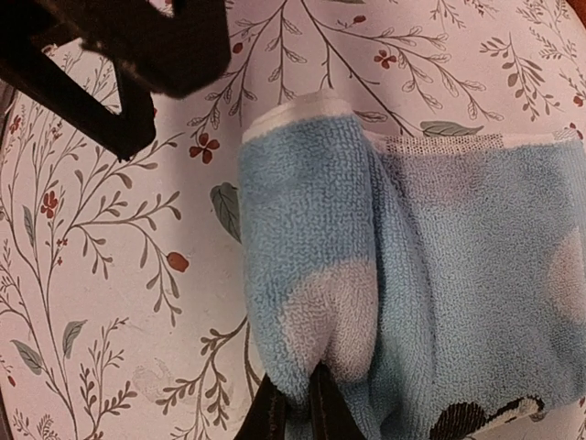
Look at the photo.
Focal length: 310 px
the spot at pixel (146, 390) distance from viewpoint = 12.0 cm
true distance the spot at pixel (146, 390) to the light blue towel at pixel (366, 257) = 11.8 cm
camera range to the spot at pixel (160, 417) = 11.7 cm
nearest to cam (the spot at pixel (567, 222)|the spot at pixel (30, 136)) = The spot at pixel (567, 222)
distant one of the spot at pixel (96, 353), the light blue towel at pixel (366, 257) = The spot at pixel (96, 353)
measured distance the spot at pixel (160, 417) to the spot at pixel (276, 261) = 10.6 cm
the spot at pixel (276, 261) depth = 8.3 cm
